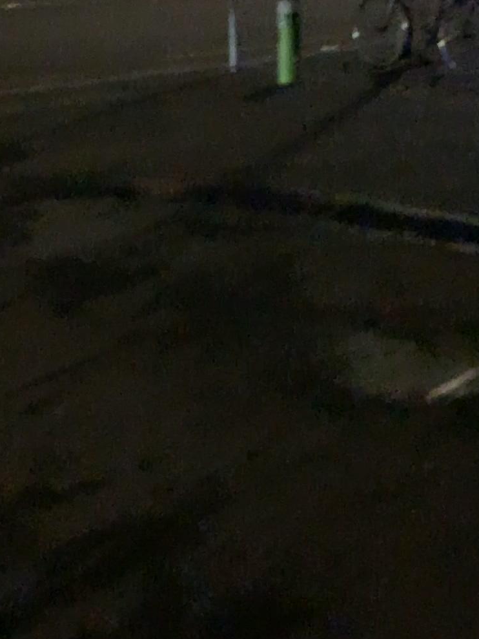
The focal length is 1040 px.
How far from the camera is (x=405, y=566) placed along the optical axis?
2.44m

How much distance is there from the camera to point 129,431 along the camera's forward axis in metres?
3.02

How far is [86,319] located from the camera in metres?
3.80

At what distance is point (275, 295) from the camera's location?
403 centimetres

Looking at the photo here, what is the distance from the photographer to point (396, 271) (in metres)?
4.34

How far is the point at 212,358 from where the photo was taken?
349cm

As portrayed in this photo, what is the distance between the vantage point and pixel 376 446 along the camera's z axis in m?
2.97

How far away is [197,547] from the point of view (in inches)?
98.3
